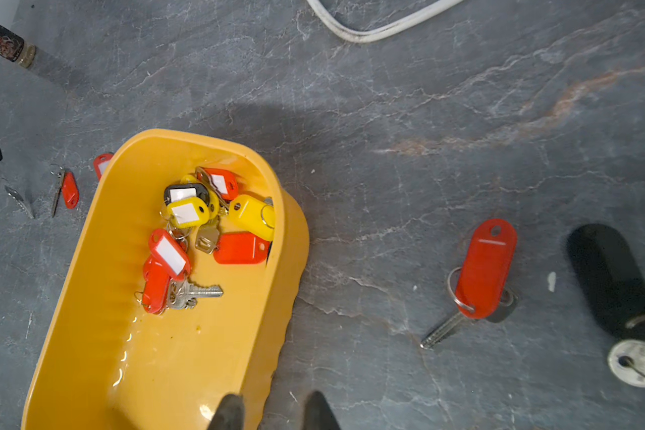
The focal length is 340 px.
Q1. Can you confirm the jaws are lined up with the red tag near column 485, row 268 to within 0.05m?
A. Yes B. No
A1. B

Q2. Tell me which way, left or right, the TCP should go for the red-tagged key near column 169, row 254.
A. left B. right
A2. A

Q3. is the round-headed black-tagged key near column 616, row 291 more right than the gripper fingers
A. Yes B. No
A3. A

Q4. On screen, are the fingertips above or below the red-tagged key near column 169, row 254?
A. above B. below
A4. B

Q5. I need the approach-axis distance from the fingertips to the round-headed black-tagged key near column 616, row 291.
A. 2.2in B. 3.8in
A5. A

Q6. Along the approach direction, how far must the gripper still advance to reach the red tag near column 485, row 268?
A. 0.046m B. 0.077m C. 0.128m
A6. B

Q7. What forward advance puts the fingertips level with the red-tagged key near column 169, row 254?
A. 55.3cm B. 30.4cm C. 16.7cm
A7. C

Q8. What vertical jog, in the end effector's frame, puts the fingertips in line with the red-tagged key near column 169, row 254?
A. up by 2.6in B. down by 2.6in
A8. B

